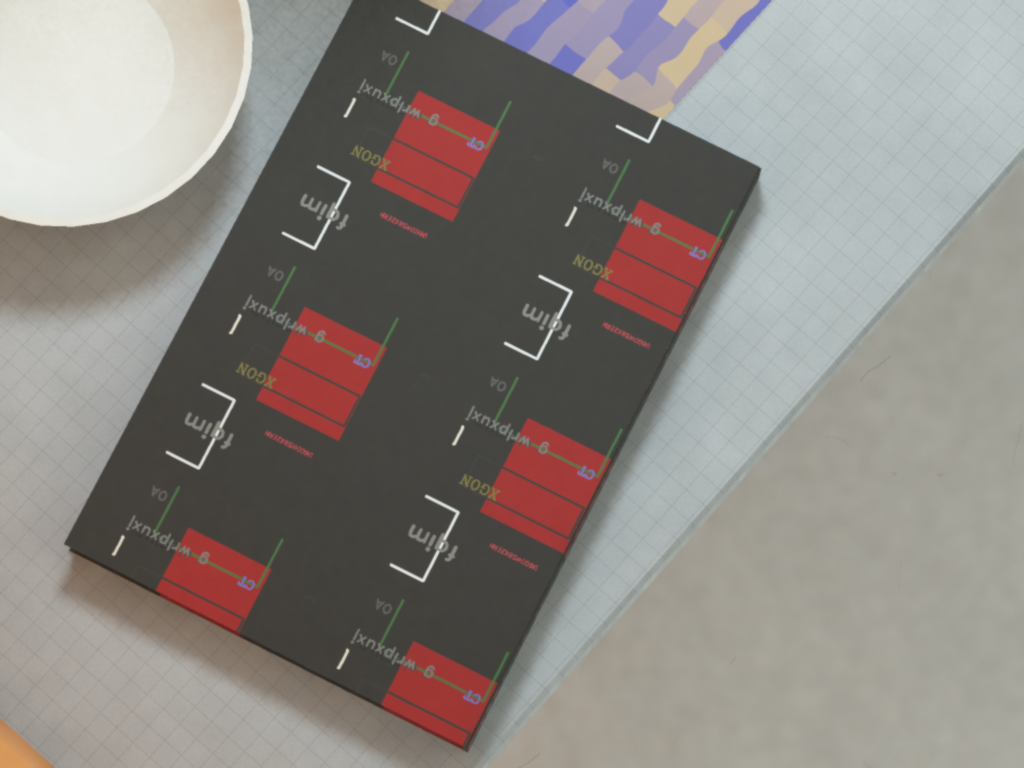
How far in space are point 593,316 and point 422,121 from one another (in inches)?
3.95

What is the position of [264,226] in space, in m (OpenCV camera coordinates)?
(-0.094, -0.060, 1.460)

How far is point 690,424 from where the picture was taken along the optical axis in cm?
146.4

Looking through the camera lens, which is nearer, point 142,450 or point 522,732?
point 142,450

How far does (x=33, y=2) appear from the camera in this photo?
58.70 inches

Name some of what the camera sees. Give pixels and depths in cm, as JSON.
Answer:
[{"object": "book", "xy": [414, 363], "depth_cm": 145.0}]

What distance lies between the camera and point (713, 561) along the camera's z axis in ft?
7.774

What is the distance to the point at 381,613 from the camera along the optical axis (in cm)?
143.3

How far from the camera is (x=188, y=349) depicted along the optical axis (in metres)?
1.451

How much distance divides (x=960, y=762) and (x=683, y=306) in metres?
0.953

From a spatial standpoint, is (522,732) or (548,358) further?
(522,732)

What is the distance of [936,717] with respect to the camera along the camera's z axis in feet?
7.716

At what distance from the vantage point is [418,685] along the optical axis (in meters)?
1.428

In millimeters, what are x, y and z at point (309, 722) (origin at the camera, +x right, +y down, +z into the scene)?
(-76, 128, 1444)

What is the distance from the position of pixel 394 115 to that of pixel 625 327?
12.1cm

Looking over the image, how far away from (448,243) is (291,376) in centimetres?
7.9

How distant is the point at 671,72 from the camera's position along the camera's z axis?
1489mm
